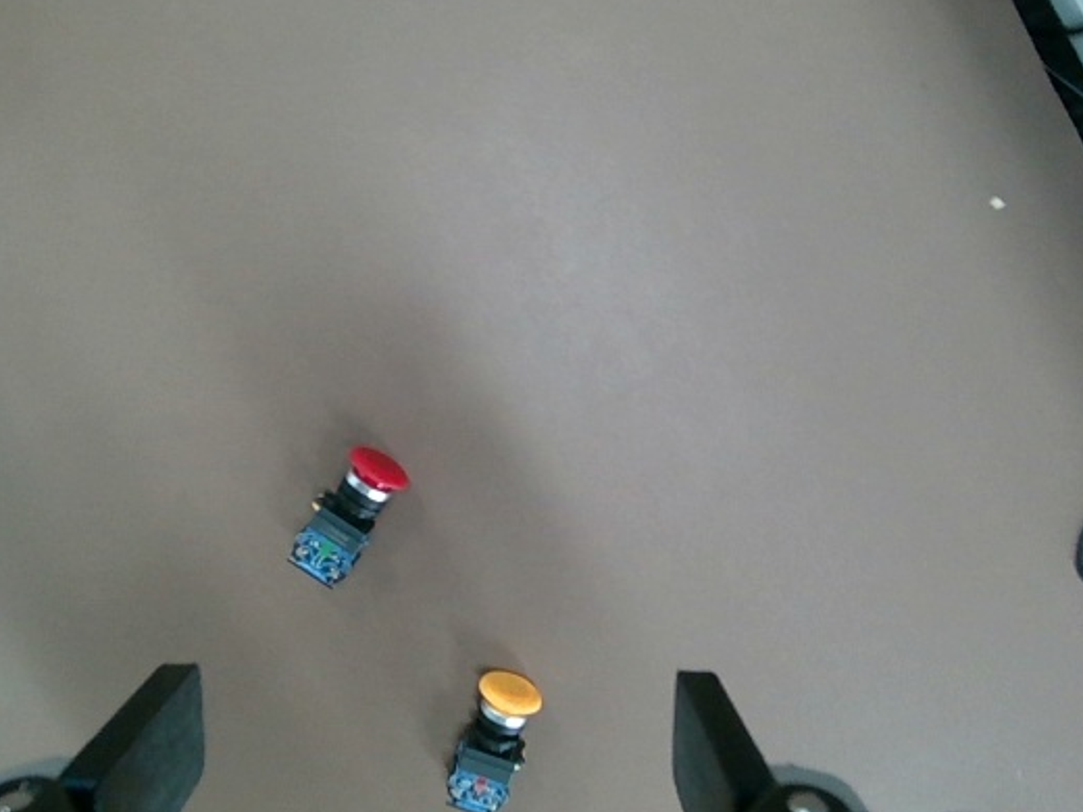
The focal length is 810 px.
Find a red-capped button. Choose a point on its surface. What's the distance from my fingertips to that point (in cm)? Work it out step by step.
Where the fingertips would meet: pixel (445, 690), depth ~ 16.4 cm
Red-capped button: pixel (375, 467), depth ~ 46.8 cm
Ahead = object depth - fingertip depth = 46.8 - 16.4 = 30.4 cm
Right of the fingertips ~ -6.0 cm
Down from the fingertips ~ -1.9 cm
Straight-line distance = sqrt(ahead**2 + right**2 + down**2) = sqrt(30.4**2 + (-6.0)**2 + (-1.9)**2) = 31.0 cm
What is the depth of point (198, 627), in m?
0.501
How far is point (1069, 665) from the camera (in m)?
0.489
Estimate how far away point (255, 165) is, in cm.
47.4
